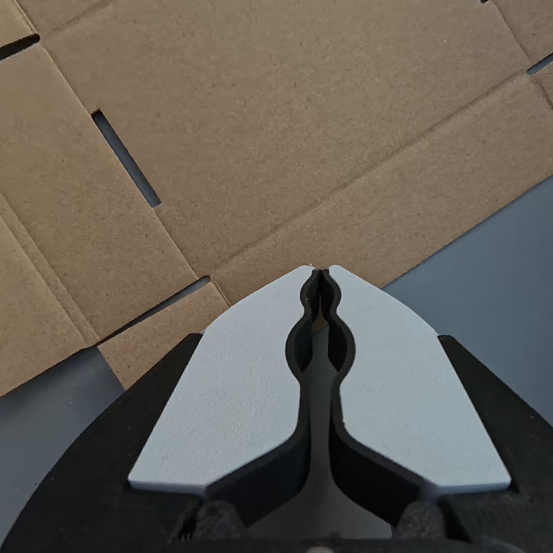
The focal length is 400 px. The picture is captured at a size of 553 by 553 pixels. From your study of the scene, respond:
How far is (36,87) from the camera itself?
0.159 meters

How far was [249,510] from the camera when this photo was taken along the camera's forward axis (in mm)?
70

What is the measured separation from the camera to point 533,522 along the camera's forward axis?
0.174 feet

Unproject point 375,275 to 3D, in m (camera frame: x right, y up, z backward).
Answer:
(0.039, 0.000, -0.146)

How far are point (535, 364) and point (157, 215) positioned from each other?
15.2cm

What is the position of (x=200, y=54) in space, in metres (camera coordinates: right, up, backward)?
(-0.027, 0.083, -0.157)

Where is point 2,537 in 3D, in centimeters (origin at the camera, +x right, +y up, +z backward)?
(-9.2, -9.0, -14.5)

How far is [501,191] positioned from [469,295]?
0.042 m

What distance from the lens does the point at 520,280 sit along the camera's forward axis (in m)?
0.142

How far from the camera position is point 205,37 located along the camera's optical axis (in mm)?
158

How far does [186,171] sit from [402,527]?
13.4cm

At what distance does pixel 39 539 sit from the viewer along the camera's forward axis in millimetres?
59

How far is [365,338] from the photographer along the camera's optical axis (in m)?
0.092

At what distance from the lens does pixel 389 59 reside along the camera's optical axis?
15.3cm

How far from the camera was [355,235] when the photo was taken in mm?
148
